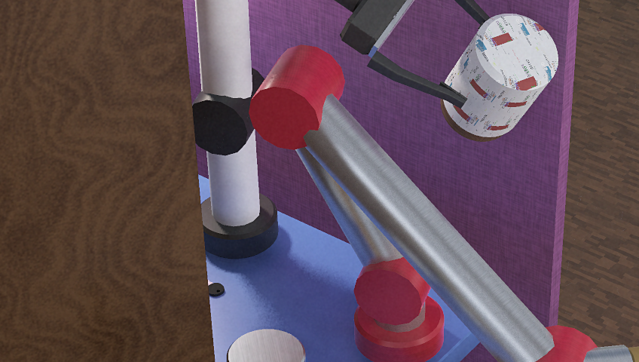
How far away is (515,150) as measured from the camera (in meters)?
1.898

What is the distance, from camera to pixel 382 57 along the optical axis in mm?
1739

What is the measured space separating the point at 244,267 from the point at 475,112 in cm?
36.0

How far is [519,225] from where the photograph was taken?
1952 millimetres

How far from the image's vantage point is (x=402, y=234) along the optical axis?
5.419ft

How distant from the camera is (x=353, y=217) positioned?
5.712ft

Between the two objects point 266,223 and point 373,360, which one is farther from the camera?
point 266,223

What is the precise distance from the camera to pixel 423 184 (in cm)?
202.0

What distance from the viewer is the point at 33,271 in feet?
4.810

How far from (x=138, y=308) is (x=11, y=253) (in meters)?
0.146

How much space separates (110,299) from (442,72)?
1.807 feet

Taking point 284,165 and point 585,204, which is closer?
point 284,165

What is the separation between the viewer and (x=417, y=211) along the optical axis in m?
1.651

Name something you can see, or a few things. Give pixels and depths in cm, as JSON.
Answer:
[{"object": "jar", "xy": [499, 76], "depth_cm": 170.0}]

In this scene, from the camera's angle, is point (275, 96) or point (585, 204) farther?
point (585, 204)

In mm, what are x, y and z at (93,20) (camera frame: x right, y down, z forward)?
(-178, -126, 1360)

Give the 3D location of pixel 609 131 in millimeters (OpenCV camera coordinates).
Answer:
(583, -99, 3477)

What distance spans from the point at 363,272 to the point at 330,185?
4.08 inches
